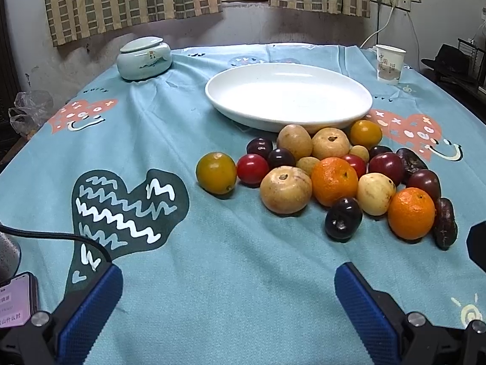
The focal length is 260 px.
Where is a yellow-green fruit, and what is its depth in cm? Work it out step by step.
Position in the image: (216, 173)
Opposite edges: (216, 152), (216, 195)
Size in pixels = 195 - 152 = 43 px
Real size ~ 4.1 cm
Depth = focal length * real size / size in pixels = 260 * 4.1 / 43 = 24.8 cm
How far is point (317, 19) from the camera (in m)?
0.99
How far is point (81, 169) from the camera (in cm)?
29.5
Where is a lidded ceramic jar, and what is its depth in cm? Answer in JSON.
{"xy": [144, 58], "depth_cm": 51.9}
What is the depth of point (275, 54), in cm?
59.6
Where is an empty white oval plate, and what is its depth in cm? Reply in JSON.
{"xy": [287, 96], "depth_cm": 40.2}
